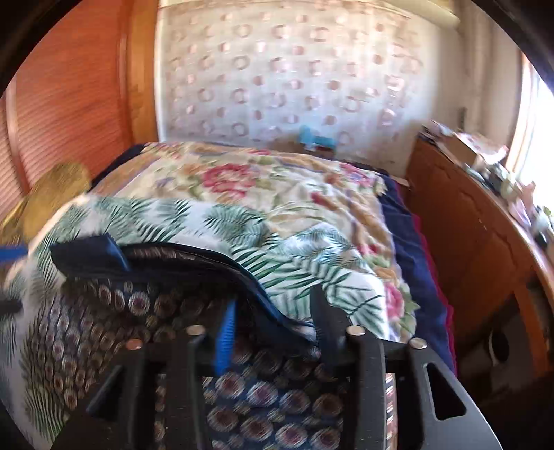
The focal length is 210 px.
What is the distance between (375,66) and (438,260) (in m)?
1.508

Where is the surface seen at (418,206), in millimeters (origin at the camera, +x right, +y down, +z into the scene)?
(1137, -243, 1448)

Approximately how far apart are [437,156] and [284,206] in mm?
1307

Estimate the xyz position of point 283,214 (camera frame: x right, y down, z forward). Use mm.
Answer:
(29, -79, 761)

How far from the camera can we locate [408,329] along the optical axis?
471 mm

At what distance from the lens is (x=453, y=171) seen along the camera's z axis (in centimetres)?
101.6

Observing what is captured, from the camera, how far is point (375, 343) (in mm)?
67

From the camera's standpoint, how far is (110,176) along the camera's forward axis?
0.782 meters

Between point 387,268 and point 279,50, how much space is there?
169.6 cm

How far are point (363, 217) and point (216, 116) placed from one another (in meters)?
1.568

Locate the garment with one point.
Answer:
[145,311]

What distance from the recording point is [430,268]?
2.072 ft

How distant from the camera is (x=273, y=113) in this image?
1.600 metres

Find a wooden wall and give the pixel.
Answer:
(69,103)

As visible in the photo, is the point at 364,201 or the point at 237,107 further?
the point at 237,107

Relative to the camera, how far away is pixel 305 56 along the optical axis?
1243 mm

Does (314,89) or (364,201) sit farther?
(314,89)

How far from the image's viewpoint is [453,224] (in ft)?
3.327

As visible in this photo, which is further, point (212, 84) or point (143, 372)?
point (212, 84)
